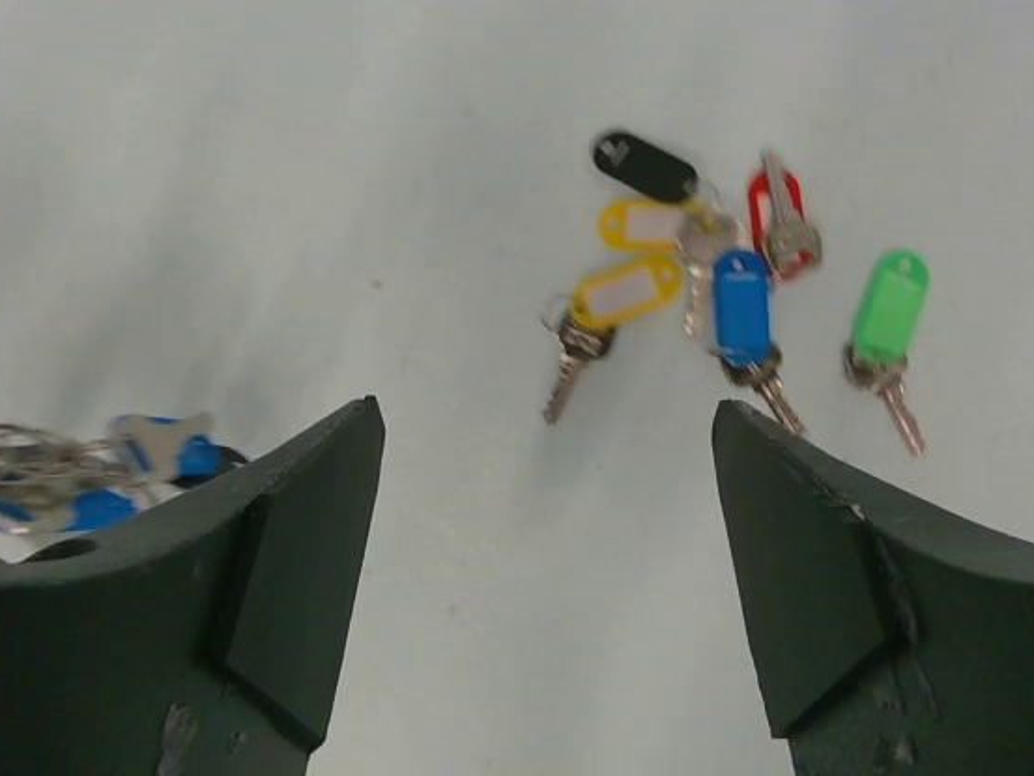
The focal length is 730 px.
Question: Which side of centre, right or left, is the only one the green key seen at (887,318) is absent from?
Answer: left

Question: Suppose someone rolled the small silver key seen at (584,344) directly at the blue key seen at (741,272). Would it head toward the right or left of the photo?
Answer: right

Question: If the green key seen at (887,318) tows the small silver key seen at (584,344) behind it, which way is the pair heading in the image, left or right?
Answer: right

